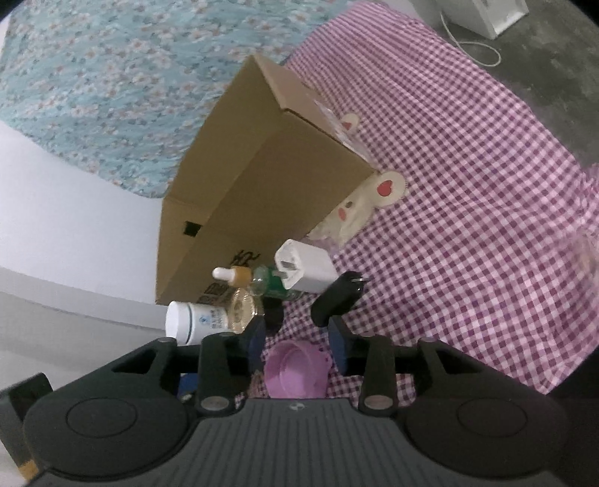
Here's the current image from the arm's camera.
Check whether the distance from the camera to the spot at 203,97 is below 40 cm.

no

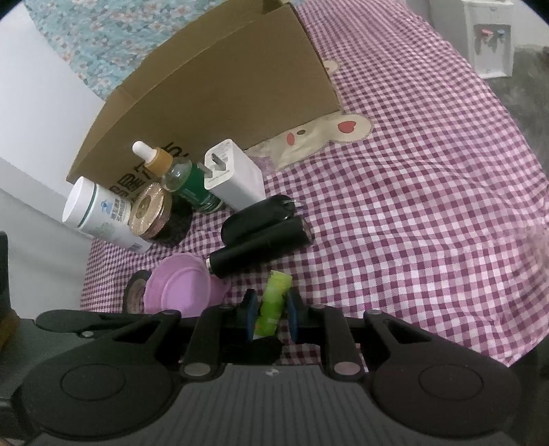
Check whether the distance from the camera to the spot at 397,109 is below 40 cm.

yes

